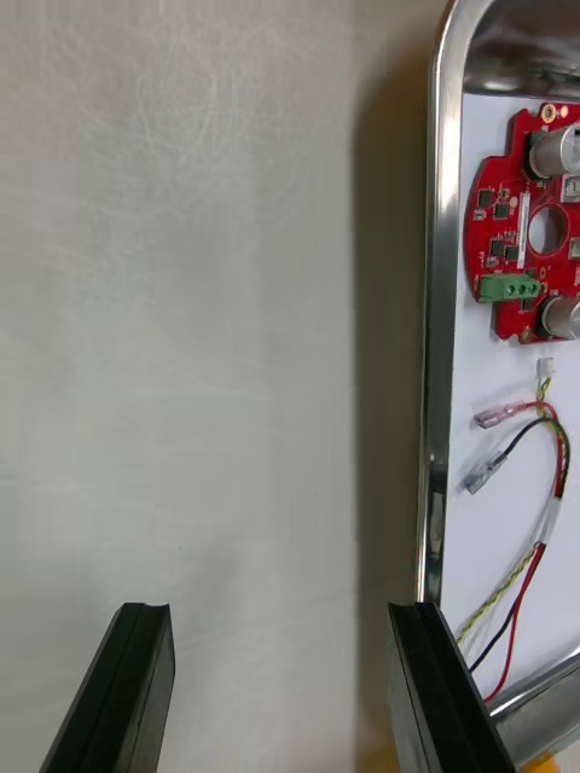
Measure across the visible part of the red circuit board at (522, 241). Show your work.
Actual size ≈ 8.7 cm
Edges: (522, 110), (522, 342)
Size in pixels = 342 − 110 = 232 px
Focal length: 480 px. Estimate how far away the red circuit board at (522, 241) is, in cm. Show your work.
Distance from the camera = focal length × actual size ÷ size in pixels = 480 × 8.7 ÷ 232 = 18.0 cm
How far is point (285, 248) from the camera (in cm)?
15.3
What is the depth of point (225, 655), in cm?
18.2
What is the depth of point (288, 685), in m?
0.200
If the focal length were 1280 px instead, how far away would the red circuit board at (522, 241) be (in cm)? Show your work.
Distance from the camera = focal length × actual size ÷ size in pixels = 1280 × 8.7 ÷ 232 = 48.0 cm
